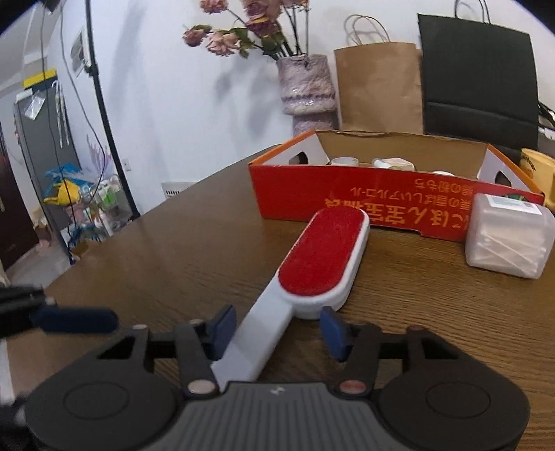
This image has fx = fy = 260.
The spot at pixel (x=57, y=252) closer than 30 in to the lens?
no
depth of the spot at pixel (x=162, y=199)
51.3 in
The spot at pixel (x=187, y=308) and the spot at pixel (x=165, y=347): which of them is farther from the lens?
the spot at pixel (x=187, y=308)
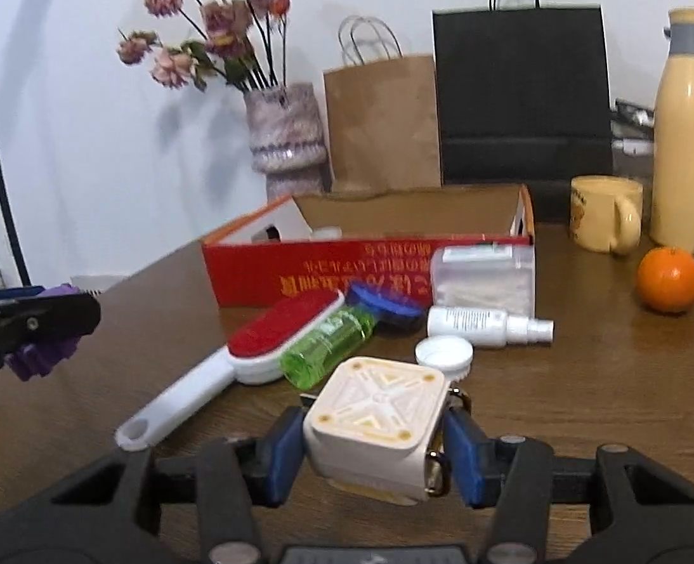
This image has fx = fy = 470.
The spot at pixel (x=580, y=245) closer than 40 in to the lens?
yes
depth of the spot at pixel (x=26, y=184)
50.3 in
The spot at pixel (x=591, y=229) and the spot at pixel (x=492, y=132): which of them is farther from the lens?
the spot at pixel (x=492, y=132)
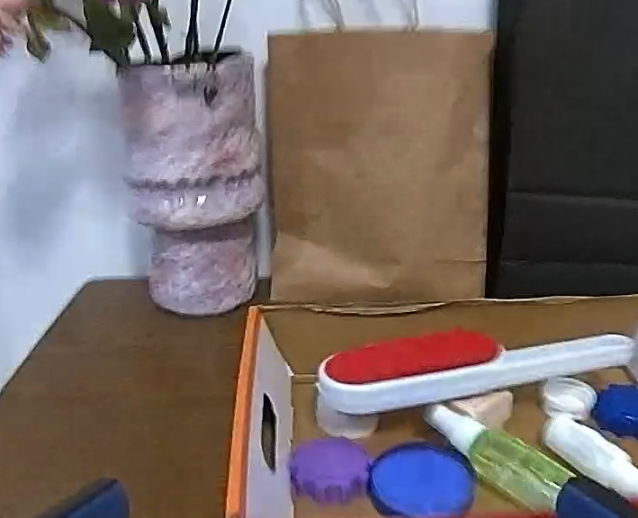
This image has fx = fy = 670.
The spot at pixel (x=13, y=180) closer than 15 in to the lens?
no
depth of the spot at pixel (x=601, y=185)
21.9 in
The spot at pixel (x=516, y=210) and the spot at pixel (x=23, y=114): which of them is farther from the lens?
the spot at pixel (x=23, y=114)
